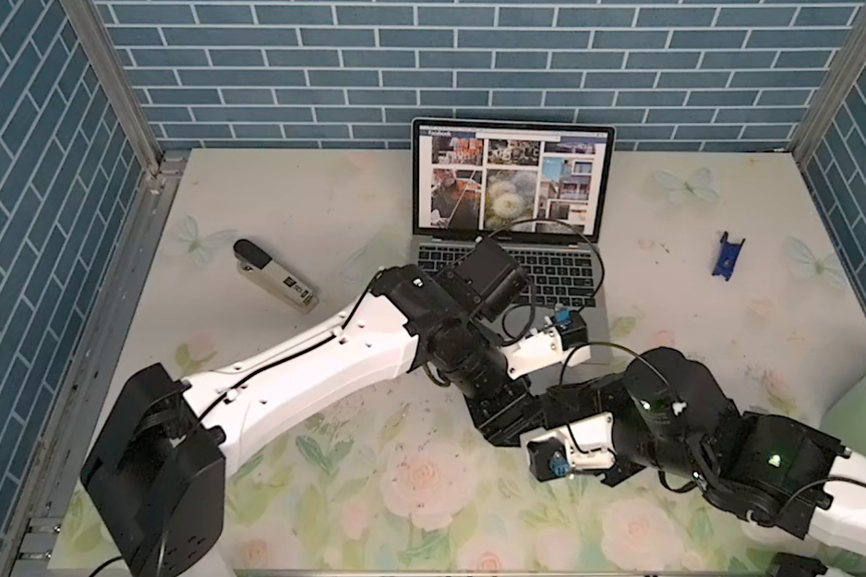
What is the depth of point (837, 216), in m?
1.17
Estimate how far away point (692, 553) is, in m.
0.81
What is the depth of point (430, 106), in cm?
118.6
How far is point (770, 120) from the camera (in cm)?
122.5
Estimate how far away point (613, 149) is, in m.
1.01
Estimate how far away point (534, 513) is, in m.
0.84
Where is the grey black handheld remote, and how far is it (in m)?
(252, 260), 1.020 m
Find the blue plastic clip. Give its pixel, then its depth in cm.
(729, 250), 108.1 cm
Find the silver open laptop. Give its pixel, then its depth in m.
(539, 188), 1.049 m
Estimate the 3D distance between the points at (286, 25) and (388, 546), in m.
0.76
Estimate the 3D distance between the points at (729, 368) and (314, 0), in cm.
82.7
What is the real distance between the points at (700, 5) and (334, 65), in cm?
58.1
